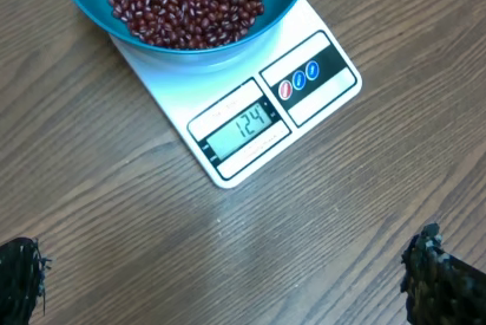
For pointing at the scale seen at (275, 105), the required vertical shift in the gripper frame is down.
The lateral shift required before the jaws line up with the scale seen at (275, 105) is 3.8 cm right.
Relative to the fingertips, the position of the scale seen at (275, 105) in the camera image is higher.
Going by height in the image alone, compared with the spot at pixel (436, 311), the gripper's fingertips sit higher.
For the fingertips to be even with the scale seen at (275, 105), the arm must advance 21.4 cm.
